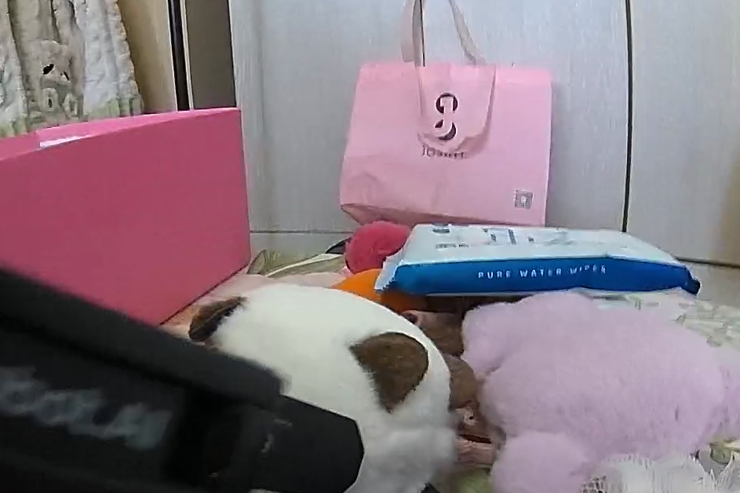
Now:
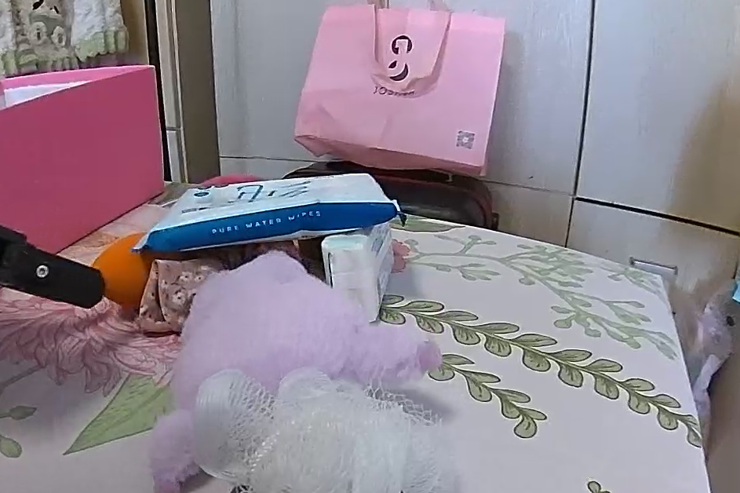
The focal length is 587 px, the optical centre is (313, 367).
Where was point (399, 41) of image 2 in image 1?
[444, 99]
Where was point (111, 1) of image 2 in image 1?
[124, 67]
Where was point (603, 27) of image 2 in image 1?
[640, 75]
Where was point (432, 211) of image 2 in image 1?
hidden
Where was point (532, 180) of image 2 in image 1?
hidden
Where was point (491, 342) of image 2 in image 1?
hidden
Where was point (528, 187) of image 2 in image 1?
hidden
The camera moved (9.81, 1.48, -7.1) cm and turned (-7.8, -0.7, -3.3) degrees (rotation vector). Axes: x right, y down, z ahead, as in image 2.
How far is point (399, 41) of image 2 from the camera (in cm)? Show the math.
Same point in image 1: (444, 99)
Lens distortion: too large to triangulate
Estimated depth ≈ 82.0 cm
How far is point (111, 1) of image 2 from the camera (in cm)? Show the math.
Same point in image 1: (124, 67)
Lens distortion: too large to triangulate
Estimated depth ≈ 100.9 cm
